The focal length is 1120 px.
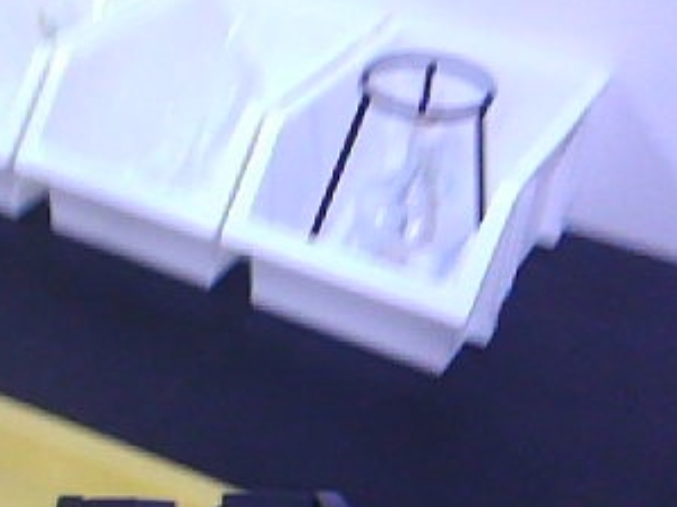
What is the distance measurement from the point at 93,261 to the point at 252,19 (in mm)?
242

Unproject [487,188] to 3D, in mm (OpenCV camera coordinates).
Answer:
(90, -39, 705)

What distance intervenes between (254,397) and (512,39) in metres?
0.321

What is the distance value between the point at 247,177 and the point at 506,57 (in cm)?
22.5

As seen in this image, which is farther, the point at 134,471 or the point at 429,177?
the point at 429,177

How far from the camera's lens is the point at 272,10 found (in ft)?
2.772

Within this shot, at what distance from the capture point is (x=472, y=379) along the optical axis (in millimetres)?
667

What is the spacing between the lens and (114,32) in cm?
76.3

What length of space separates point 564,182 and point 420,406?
0.708ft

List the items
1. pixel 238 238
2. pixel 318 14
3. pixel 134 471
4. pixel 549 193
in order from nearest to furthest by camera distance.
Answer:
1. pixel 134 471
2. pixel 238 238
3. pixel 549 193
4. pixel 318 14

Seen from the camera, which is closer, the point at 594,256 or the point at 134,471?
the point at 134,471

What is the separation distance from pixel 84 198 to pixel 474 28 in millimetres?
293

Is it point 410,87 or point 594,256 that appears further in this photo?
point 594,256

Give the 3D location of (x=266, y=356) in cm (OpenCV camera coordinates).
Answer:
(-4.3, 6.1, 66.3)

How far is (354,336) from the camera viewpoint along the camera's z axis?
26.77 inches

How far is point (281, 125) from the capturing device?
2.204 ft

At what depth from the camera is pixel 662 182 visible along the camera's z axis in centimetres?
79.0

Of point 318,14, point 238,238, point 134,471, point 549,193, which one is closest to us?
point 134,471

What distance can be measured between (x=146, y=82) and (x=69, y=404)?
29.1 centimetres

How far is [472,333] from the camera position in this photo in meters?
0.677

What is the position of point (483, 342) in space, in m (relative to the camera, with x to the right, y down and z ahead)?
(0.087, 0.055, 0.695)

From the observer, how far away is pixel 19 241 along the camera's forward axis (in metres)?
0.741

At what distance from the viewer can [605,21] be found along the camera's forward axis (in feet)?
2.482
